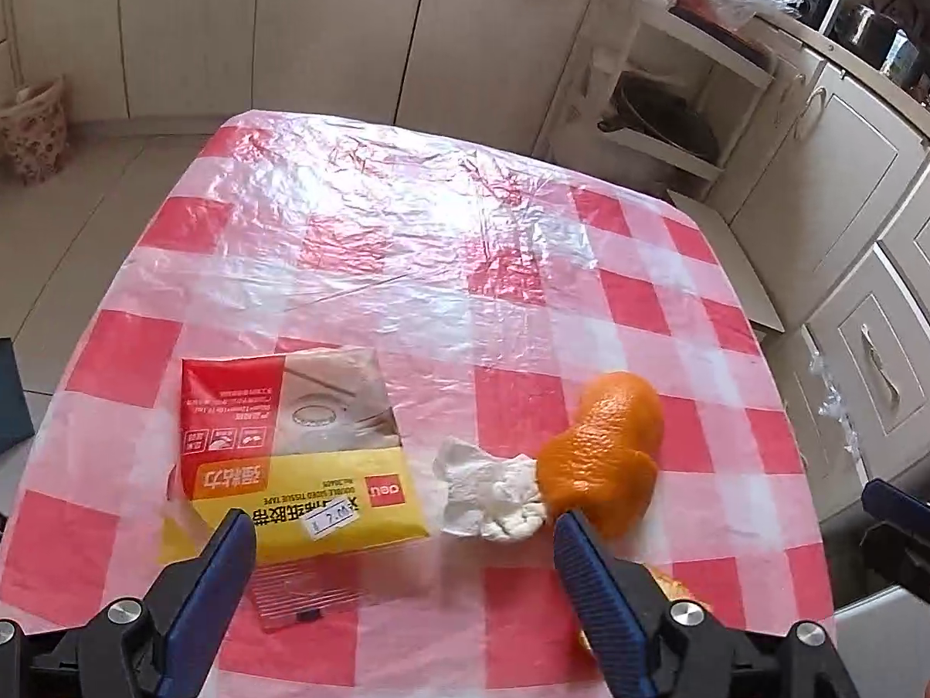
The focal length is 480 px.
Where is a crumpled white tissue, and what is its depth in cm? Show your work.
Location: (487, 500)
Endpoints: (484, 539), (494, 456)
Apparent size = sqrt((494 - 484)^2 + (539 - 456)^2) = 84 px
Physical size ≈ 3.7 cm
Depth = focal length * physical size / apparent size = 480 * 3.7 / 84 = 21.1 cm
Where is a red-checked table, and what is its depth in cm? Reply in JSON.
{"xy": [405, 260], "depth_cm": 30.1}
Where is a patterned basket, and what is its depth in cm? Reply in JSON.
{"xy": [35, 129], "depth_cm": 79.2}
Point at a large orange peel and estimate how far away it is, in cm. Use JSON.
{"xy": [610, 461], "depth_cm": 20.3}
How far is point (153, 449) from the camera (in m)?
0.200
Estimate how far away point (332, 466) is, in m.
0.201
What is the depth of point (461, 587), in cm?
19.5
